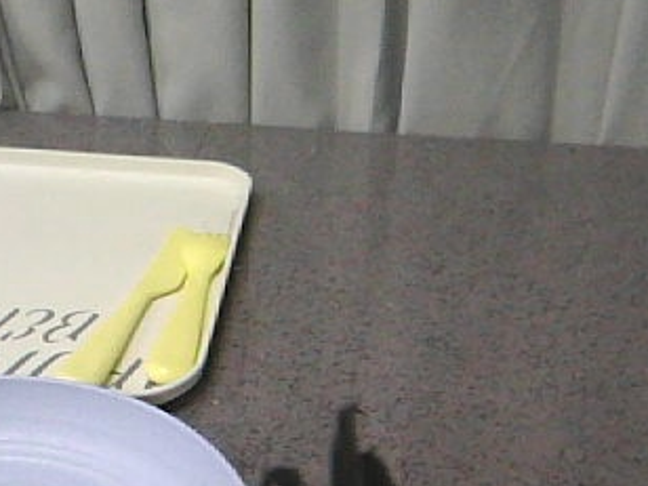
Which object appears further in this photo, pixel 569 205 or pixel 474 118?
pixel 474 118

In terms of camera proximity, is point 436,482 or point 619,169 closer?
point 436,482

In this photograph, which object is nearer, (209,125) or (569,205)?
(569,205)

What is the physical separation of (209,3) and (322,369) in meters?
0.35

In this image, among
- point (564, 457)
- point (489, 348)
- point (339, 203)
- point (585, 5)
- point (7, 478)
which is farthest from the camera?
point (585, 5)

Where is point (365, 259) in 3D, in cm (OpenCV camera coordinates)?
(2.4, 1.0, 59.6)

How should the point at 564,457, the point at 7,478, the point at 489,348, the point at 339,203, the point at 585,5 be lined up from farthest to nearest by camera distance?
the point at 585,5 → the point at 339,203 → the point at 489,348 → the point at 564,457 → the point at 7,478

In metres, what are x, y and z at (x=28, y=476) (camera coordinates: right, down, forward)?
(-0.117, 0.093, 0.409)

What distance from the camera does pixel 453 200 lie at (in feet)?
2.22

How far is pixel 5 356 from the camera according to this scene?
1.596ft

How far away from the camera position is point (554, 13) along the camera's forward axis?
2.425 feet

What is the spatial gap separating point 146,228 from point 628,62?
0.37 metres

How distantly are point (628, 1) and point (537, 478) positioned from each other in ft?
1.33

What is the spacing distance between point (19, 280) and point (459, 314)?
9.24 inches

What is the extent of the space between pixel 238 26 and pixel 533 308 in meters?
0.33

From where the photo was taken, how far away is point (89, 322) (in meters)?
0.52

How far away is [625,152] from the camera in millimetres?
766

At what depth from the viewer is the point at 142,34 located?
2.519ft

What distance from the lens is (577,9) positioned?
73.8 cm

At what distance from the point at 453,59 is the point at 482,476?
39.8 centimetres

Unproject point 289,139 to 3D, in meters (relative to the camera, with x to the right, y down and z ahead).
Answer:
(-0.025, -0.075, 0.756)

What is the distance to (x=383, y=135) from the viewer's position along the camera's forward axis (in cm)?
77.4

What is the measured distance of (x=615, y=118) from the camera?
0.77m
